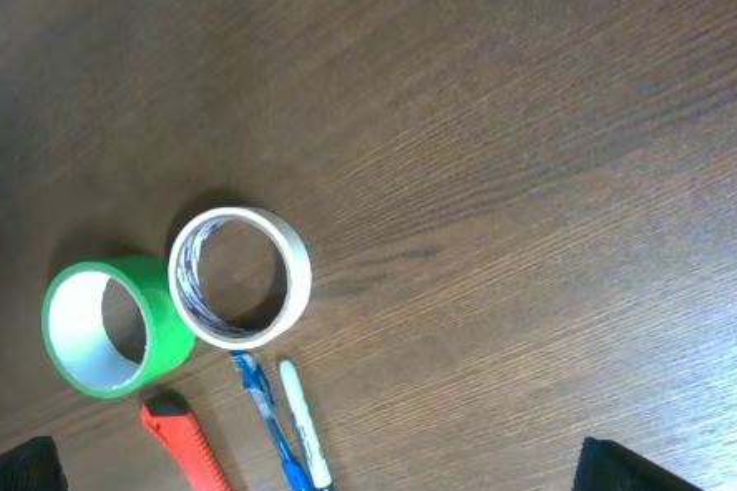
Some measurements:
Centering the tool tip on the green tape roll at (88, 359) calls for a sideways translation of 16.7 cm to the left.
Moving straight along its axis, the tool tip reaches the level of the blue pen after 22.5 cm.
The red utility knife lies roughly 31.1 cm from the fingertips.
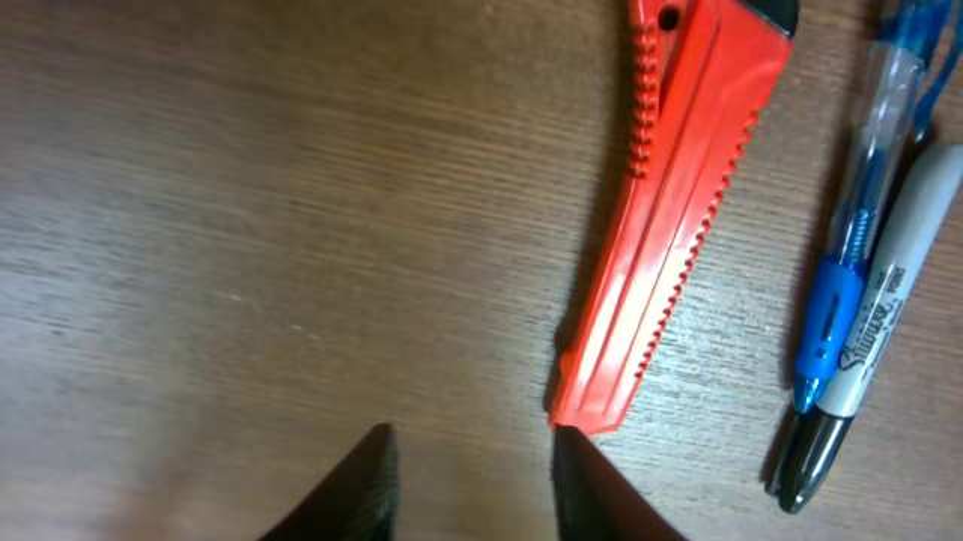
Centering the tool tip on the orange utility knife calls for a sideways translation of 5.2 cm to the right.
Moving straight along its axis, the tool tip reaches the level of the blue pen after 5.5 cm.
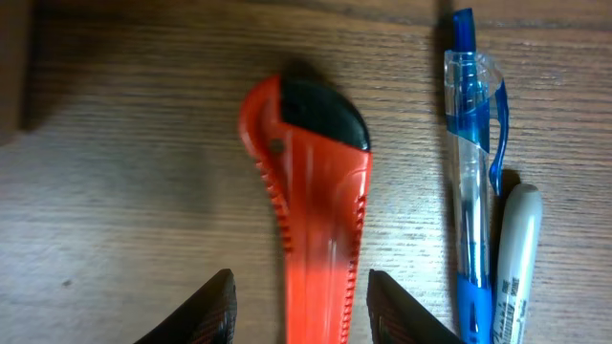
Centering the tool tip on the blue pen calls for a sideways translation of 4.9 cm to the right.
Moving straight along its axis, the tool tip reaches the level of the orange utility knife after 1.1 cm.
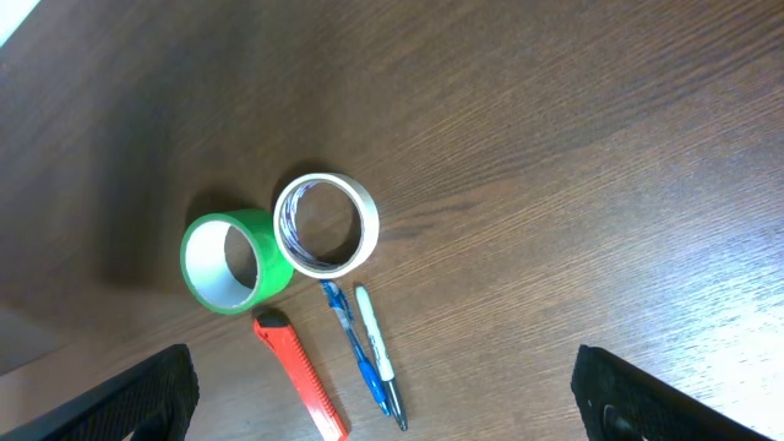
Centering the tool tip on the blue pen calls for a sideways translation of 4.7 cm to the left.
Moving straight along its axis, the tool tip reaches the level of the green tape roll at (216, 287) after 24.2 cm.
